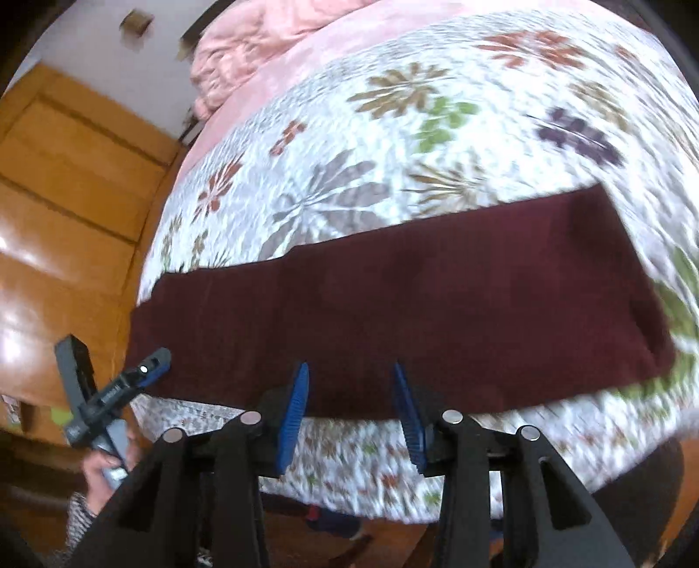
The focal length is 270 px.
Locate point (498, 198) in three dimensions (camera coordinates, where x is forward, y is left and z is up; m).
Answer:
(0.168, -0.111, 0.075)

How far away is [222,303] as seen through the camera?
0.308m

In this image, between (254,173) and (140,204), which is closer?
(254,173)

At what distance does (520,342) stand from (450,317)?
0.047 m

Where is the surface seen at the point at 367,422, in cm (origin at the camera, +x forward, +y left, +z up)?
(17.0, -1.2, -8.5)

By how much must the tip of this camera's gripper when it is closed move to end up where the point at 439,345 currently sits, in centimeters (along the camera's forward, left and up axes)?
(2.8, -5.5, 0.7)

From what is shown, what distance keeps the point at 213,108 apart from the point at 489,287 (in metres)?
1.486

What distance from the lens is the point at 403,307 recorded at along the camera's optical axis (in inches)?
7.04

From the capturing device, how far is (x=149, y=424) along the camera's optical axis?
330mm

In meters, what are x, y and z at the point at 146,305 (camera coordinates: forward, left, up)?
(0.471, 0.451, -0.016)

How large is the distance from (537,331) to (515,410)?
0.153ft

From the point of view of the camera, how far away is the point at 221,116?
31.48 inches

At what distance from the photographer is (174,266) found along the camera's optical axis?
46.9 cm

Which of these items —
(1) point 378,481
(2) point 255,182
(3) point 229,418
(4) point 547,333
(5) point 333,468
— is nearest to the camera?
(4) point 547,333

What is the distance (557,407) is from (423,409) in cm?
9.8

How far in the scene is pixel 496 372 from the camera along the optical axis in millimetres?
133

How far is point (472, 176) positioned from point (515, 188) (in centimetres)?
3.8

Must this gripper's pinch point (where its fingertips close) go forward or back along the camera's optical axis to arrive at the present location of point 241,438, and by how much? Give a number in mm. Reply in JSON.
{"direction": "back", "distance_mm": 62}

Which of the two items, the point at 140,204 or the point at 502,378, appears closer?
the point at 502,378

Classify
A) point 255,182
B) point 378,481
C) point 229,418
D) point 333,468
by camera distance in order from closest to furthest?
point 378,481
point 333,468
point 229,418
point 255,182

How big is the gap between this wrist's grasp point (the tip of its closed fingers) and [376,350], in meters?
0.054

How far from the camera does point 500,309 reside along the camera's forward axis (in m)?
0.142

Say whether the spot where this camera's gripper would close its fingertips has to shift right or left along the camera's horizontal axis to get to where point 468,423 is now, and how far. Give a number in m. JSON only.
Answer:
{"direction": "right", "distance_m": 0.037}

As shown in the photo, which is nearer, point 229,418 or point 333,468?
point 333,468

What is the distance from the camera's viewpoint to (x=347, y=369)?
0.618ft

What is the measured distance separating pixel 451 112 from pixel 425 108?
34mm

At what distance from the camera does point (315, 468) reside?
17.6 centimetres
